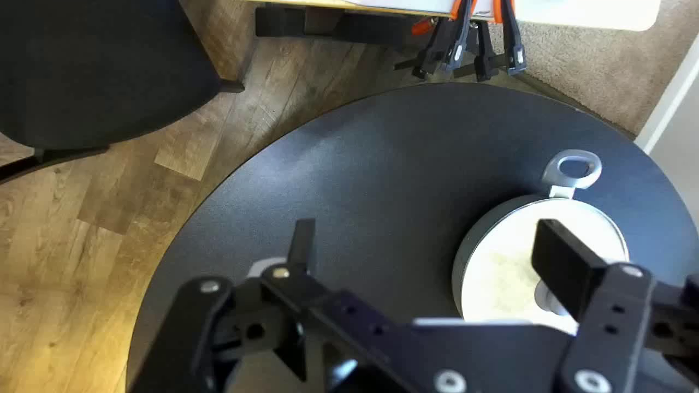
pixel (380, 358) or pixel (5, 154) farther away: pixel (5, 154)
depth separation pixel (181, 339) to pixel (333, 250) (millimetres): 535
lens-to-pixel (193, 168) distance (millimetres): 1386
